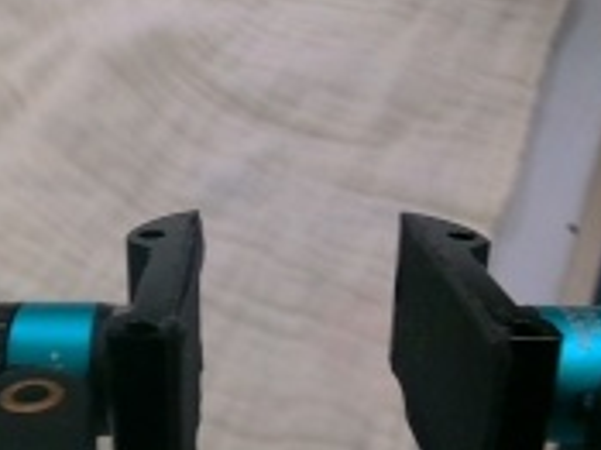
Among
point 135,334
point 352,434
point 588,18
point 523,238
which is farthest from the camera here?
point 588,18

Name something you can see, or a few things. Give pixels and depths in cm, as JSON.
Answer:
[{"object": "cloth", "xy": [183, 53], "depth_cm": 26.8}]

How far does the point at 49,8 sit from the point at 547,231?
18.5 cm

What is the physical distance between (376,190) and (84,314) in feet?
0.525

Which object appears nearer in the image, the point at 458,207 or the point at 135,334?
the point at 135,334

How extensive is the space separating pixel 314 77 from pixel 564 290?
0.110m

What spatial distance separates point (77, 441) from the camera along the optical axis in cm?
6.3

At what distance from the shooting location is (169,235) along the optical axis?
0.322 feet

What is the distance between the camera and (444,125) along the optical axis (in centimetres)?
25.6

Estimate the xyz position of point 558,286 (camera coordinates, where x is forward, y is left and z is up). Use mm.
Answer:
(218, -72, -18)

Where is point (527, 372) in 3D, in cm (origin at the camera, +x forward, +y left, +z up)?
(7.5, -2.2, -1.4)

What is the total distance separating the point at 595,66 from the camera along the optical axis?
281 mm

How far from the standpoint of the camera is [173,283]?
0.275ft

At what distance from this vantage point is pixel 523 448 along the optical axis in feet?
0.248

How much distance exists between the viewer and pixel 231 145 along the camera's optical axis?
0.791 feet

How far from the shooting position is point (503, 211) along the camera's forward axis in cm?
23.4

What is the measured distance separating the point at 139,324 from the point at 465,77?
0.219m

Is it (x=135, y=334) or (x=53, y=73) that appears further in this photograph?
(x=53, y=73)
